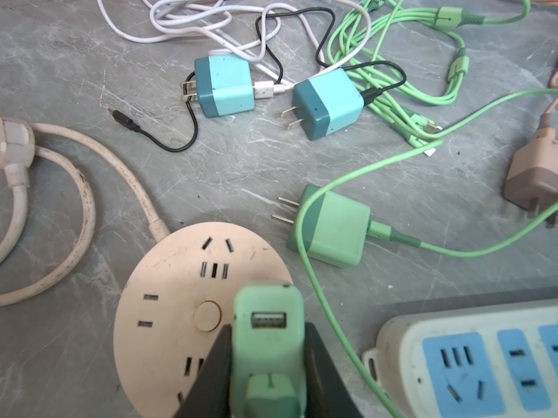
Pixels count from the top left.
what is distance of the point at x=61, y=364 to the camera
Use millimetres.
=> Around 141 millimetres.
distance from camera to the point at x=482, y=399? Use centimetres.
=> Close to 13 centimetres.
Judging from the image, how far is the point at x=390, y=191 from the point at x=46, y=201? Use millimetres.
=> About 267 millimetres.
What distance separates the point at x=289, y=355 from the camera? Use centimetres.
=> The camera is 8 centimetres from the point at x=289, y=355.
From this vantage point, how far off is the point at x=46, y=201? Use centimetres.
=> Maybe 17 centimetres.
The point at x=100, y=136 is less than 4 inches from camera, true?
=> no
